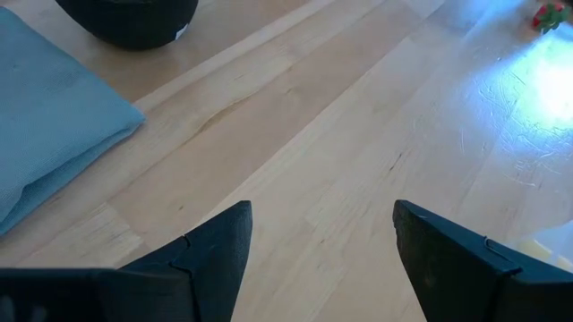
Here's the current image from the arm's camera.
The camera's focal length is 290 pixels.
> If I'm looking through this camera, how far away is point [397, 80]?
0.300 m
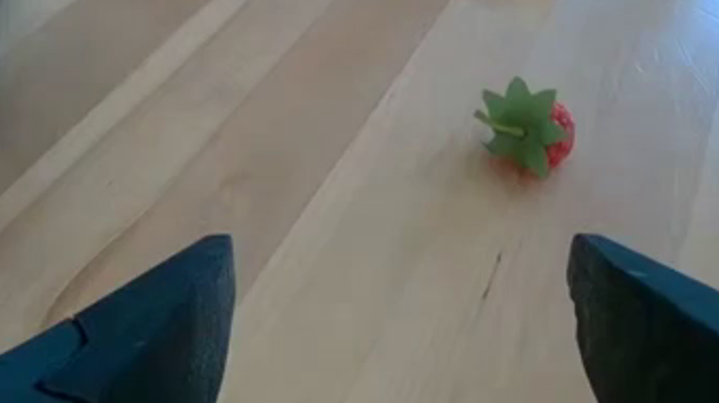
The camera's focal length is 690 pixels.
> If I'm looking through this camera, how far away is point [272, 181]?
0.270 m
